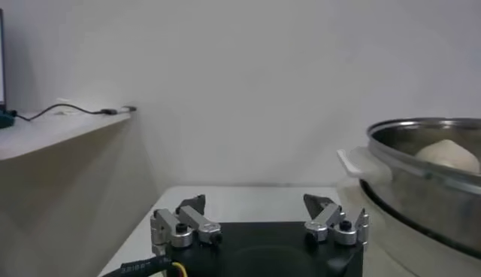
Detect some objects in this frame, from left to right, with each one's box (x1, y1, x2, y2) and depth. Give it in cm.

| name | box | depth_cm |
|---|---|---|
| metal steamer pot | [337, 118, 481, 259] | 22.0 |
| white electric cooker | [337, 178, 481, 277] | 25.0 |

